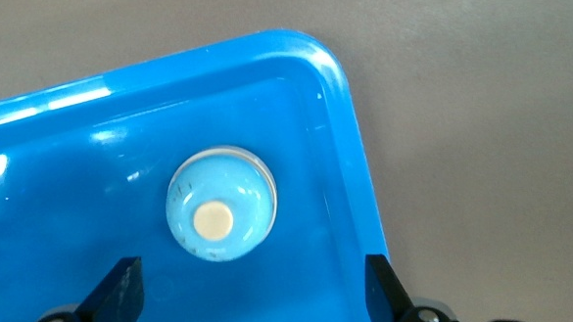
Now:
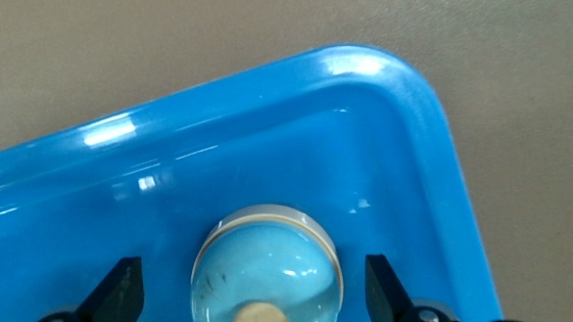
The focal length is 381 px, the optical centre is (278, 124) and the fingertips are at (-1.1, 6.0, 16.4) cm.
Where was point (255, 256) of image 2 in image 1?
[213, 175]
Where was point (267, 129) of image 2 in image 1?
[226, 91]
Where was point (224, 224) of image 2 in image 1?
[193, 156]
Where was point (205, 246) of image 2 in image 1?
[178, 171]
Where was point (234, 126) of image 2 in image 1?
[199, 85]
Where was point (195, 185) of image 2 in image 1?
[171, 130]
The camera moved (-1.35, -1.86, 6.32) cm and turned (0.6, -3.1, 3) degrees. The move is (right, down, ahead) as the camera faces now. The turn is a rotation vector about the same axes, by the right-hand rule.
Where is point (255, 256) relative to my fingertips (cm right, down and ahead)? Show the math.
Match in image 1: (213, 175)
Lens distortion: small
Without the rotation = (213, 175) rotated by (-0.6, 3.1, -3) degrees = (237, 181)
Shift in y = 181 - 256 = -75 px
Pixels from centre = 181 - 124 = 57 px
Depth = (focal length * move down - pixels from centre * move ahead) / shift = (381 * (-1.86) - 57 * 6.32) / (-75) = (-708.66 - 360.24) / (-75) = -1068.9 / (-75) = 14.3 cm
Right of the camera = (x - centre x) * depth / focal length = (255 - 278) * 14.3 / 381 = -0.9 cm
Down from the camera = (y - centre y) * depth / focal length = (256 - 124) * 14.3 / 381 = 5.0 cm
Offset = (right, down, depth) - fingertips = (-0.9, 5.0, 14.3) - (-1.1, 6.0, 16.4) = (0.2, -1.0, -2.1) cm
Between the fingers? maybe
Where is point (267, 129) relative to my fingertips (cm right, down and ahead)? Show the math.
Match in image 1: (226, 91)
Lens distortion: small
Without the rotation = (226, 91) rotated by (-0.6, 3.1, -3) degrees = (245, 97)
Shift in y = 97 - 129 = -32 px
Pixels from centre = 97 - 124 = -27 px
Depth = (focal length * move down - pixels from centre * move ahead) / shift = (381 * (-1.86) - (-27) * 6.32) / (-32) = (-708.66 - (-170.64)) / (-32) = -538.02 / (-32) = 16.8 cm
Right of the camera = (x - centre x) * depth / focal length = (267 - 278) * 16.8 / 381 = -0.5 cm
Down from the camera = (y - centre y) * depth / focal length = (129 - 124) * 16.8 / 381 = 0.2 cm
Offset = (right, down, depth) - fingertips = (-0.5, 0.2, 16.8) - (-1.1, 6.0, 16.4) = (0.6, -5.8, 0.4) cm
Between the fingers? no
